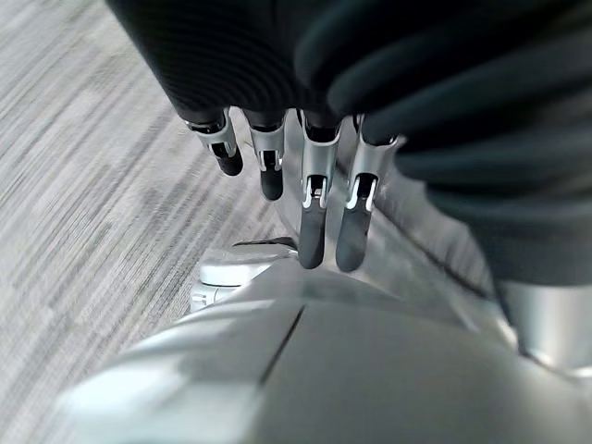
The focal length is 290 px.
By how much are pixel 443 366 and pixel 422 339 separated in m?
0.012

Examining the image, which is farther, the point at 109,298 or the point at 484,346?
the point at 109,298

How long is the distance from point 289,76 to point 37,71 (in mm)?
715

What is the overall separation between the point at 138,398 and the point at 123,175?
1.775 ft

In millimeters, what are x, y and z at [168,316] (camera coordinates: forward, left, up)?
(504, 232, -135)

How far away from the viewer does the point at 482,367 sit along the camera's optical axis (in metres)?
0.082

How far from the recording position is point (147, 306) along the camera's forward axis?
1.650 ft

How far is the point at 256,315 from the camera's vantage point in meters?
0.118

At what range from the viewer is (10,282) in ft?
1.572

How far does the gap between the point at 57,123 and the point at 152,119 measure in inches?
6.30

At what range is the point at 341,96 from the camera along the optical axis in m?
0.063

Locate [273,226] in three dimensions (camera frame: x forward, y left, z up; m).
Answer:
(0.548, 0.056, 0.025)

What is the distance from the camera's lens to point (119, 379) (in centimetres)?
10.2

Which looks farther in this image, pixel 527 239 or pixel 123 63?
pixel 123 63

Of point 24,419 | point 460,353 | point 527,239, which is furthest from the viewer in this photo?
point 24,419

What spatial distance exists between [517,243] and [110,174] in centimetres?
61.3

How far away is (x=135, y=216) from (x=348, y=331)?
0.528 m

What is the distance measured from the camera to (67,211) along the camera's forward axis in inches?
19.81

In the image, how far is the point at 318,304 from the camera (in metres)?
0.123

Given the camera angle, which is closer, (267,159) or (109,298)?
(267,159)

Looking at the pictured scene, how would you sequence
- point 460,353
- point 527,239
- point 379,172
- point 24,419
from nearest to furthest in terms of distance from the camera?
point 527,239
point 460,353
point 379,172
point 24,419

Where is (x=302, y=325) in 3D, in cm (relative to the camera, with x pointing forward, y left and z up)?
(10.8, 0.0, -3.2)

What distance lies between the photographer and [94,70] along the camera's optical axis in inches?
21.28
